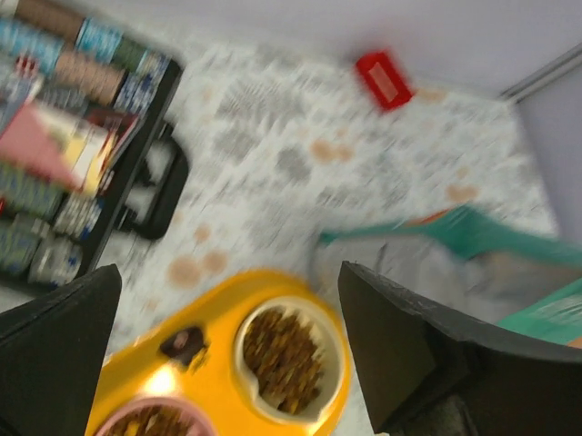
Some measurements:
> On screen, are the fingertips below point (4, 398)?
No
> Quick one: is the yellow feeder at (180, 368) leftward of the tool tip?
Yes
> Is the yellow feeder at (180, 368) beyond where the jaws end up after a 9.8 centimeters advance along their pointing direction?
No
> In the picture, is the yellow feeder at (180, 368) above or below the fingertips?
Below
